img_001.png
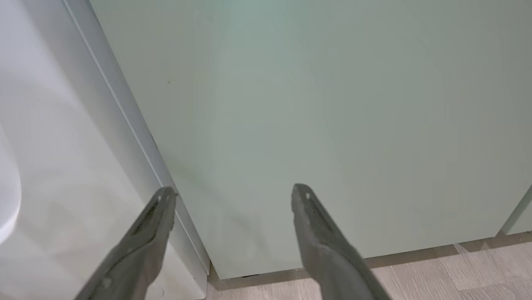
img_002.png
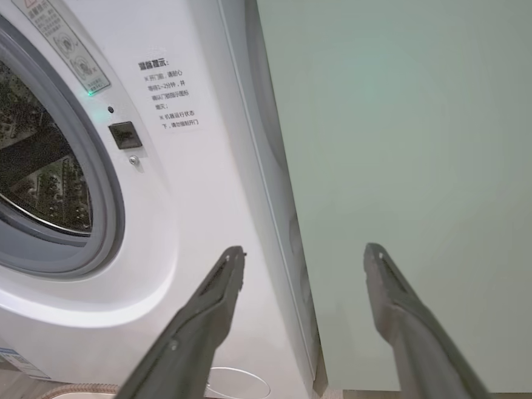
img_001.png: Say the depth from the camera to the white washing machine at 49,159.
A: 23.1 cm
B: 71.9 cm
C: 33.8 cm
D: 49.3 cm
A
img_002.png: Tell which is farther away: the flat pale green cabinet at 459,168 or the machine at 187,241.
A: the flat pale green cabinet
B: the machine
B
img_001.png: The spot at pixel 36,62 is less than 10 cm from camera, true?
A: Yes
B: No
B
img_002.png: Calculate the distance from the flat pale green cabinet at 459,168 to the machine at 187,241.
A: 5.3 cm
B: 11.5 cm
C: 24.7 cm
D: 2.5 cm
C
